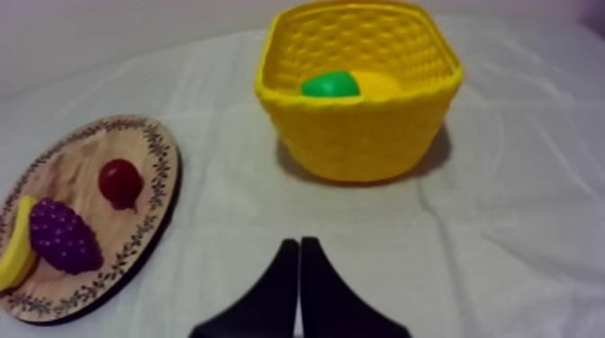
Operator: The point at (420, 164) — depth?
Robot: The camera is 0.338 meters from the point at (420, 164).
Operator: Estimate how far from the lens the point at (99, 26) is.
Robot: That's 0.549 meters.
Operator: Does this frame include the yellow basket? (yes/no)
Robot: yes
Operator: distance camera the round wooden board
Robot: It's about 0.395 meters away.
